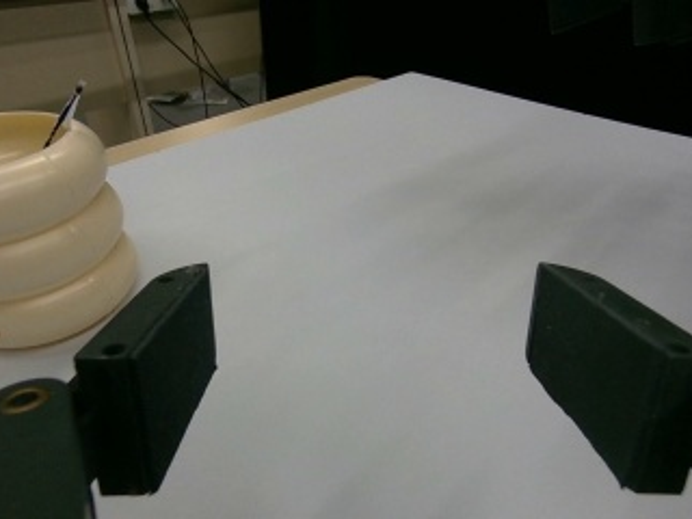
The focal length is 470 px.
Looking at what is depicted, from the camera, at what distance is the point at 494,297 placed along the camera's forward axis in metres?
0.294

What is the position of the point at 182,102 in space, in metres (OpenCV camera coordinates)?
(-0.726, -0.697, 2.064)

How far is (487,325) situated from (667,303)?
121 mm

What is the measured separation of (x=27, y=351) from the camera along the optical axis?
0.241m

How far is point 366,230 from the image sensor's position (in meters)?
0.353

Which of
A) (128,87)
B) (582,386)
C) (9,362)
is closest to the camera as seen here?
(582,386)

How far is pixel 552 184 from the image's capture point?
1.403ft

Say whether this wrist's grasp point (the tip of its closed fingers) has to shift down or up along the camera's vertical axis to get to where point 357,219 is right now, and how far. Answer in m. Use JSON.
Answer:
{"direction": "up", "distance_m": 0.038}

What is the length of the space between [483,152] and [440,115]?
0.115 m

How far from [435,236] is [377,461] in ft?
0.621

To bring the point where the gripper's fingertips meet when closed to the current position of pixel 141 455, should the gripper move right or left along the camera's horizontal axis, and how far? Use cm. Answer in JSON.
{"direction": "left", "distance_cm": 3.6}

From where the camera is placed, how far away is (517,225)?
0.366m

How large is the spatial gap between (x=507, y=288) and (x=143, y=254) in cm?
24.1

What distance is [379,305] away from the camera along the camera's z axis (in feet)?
0.929

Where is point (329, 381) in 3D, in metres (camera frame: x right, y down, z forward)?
(-0.008, 0.061, 0.234)

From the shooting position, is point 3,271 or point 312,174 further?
point 312,174

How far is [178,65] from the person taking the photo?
1695mm

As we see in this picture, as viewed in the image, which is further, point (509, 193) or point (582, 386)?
point (509, 193)

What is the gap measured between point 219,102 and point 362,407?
193.5 centimetres

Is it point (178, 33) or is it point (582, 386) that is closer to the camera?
point (582, 386)

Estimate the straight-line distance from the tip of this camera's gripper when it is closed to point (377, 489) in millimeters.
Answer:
115

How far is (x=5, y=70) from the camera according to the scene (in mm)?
1350

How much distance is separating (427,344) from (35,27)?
1.623 meters

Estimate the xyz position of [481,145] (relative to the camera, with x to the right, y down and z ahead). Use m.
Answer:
(0.143, -0.121, 0.501)

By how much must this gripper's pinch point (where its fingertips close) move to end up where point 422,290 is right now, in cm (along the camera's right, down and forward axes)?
(4.1, 1.2, 18.3)

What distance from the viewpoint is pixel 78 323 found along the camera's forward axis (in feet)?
0.799

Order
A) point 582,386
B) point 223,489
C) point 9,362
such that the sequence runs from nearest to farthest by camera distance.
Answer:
point 582,386 < point 223,489 < point 9,362
